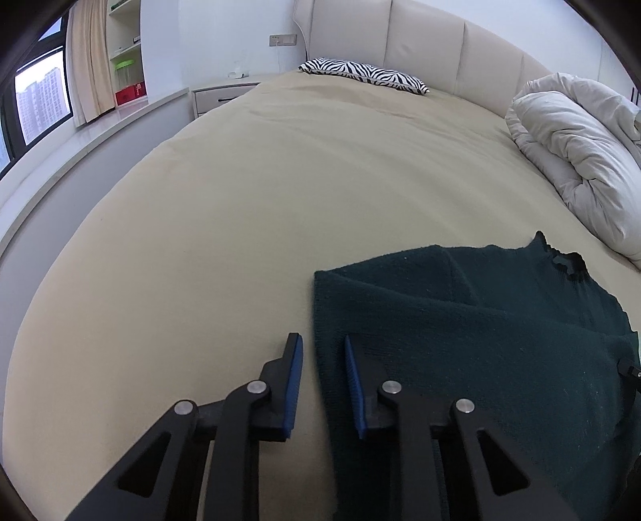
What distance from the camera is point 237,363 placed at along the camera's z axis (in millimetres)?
109

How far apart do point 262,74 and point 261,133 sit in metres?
1.323

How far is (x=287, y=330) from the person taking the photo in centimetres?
12.2

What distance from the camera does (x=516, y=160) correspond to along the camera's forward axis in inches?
15.71

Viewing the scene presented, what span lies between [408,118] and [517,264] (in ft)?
1.298

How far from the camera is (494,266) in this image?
15.0 centimetres

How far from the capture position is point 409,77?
0.753 meters

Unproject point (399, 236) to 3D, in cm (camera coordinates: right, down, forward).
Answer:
(5.8, -2.7, 17.1)

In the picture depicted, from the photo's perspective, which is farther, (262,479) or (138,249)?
(138,249)

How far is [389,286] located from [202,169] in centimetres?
21.1

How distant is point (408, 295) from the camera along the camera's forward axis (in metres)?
0.126

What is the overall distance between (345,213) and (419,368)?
123mm

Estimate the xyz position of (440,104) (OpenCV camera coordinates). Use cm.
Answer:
(44.1, -61.2, 65.0)

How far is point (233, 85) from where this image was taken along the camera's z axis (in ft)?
3.049

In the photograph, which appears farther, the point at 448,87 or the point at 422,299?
the point at 448,87

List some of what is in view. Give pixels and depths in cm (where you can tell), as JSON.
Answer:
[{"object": "nightstand", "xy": [218, 93], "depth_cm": 96.6}, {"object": "zebra-print pillow", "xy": [364, 74], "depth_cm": 75.4}, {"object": "beige bed sheet", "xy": [280, 200], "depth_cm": 18.6}, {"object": "padded headboard", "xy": [421, 36]}, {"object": "window", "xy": [40, 100]}, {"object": "bunched white duvet", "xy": [573, 148]}]

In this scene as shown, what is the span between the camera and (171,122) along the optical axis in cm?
89.6

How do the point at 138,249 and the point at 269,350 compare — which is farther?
the point at 138,249
